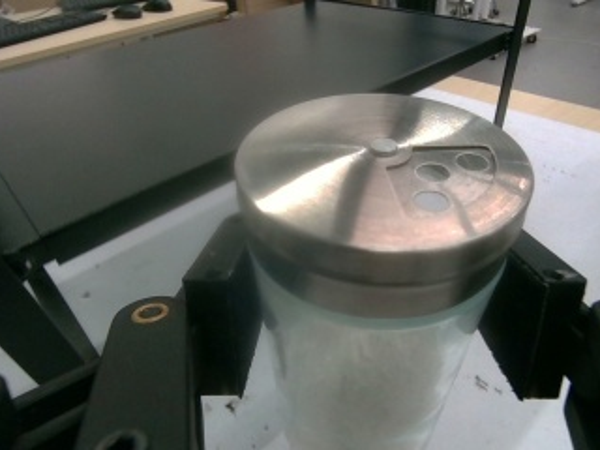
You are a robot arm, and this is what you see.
Query: Roughly how far is point 201,302 from the shaker at 383,282 in the actual scene? In metres, please. Answer in JSON.
Result: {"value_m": 0.035}
Query: Could you tell me how far apart the brushed metal lid at 383,182 and point 79,72 really are? In metres, please. Answer in JSON.
Result: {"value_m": 0.264}
Query: Say which is more distant from the camera: the brushed metal lid at 383,182 or point 177,124. Answer in JSON.
Result: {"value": "point 177,124"}
Query: At what distance from the camera does the shaker at 383,282 appear? In metres, please. Answer in JSON.
Result: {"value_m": 0.050}
Query: Point 512,424 — depth? In metres, please. Answer in JSON.
Result: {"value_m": 0.212}
